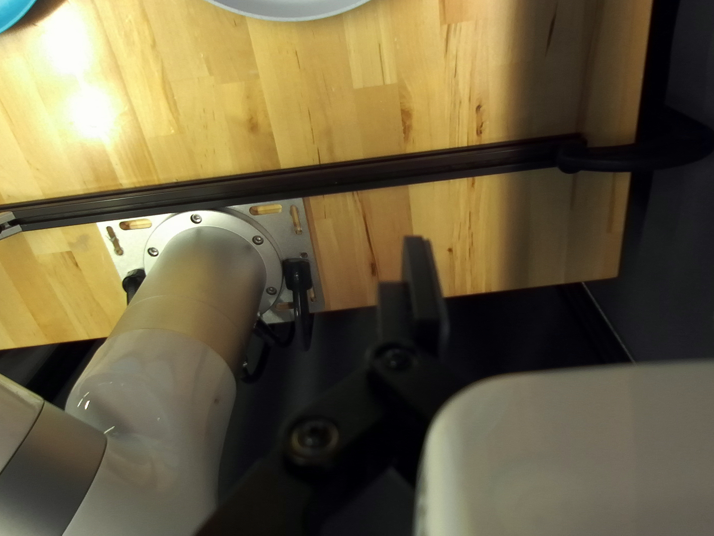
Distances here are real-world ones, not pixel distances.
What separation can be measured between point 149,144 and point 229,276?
0.135 meters

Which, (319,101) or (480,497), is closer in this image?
(480,497)

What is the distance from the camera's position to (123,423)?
0.940 ft

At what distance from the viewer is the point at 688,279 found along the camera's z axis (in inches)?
20.57

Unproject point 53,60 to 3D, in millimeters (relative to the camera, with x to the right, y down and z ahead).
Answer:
(-232, -159, 405)

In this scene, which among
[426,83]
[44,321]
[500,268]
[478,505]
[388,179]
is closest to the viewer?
[478,505]

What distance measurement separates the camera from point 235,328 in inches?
14.89

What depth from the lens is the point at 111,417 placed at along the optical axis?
29.3cm

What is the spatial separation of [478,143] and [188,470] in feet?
1.061

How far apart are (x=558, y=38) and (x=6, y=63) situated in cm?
42.1

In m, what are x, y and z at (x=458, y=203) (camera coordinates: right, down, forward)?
(0.090, -0.057, 0.464)

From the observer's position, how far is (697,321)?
52.5 cm

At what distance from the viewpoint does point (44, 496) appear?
228 mm

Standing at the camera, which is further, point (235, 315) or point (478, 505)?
point (235, 315)

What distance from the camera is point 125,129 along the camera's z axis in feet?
1.419

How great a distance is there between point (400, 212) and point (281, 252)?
116 mm

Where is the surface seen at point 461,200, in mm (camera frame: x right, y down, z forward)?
(92, -59, 462)

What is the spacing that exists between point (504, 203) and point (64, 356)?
0.503 m

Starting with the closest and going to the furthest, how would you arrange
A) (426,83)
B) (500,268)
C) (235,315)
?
(235,315) → (426,83) → (500,268)

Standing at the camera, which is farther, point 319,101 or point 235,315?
point 319,101

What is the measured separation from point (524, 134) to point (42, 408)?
381mm

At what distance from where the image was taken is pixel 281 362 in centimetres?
56.9

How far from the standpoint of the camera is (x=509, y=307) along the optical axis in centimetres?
64.9
